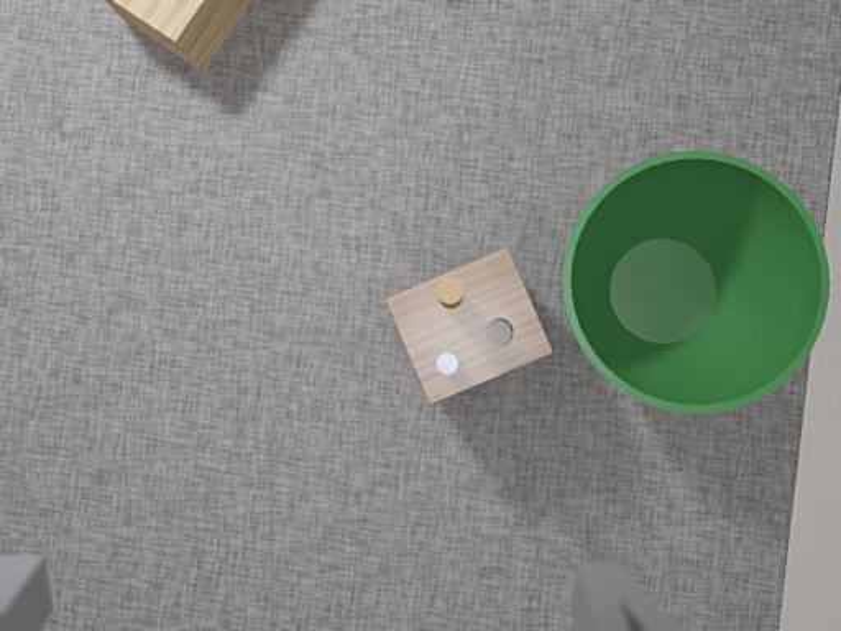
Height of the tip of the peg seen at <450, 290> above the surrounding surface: 4 cm
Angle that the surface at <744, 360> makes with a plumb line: 26°
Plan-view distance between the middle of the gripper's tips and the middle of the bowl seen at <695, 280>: 15 cm
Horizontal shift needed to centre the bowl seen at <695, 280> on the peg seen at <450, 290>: 12 cm
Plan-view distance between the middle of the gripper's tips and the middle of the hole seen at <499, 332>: 5 cm
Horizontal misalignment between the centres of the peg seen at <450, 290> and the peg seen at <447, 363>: 3 cm
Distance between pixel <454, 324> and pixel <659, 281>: 13 cm
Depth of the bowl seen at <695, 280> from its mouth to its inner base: 6 cm
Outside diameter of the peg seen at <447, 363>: 1 cm
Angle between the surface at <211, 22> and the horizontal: 90°
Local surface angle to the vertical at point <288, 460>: 90°
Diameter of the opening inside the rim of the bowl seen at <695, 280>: 12 cm
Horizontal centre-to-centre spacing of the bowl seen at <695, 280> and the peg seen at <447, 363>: 13 cm
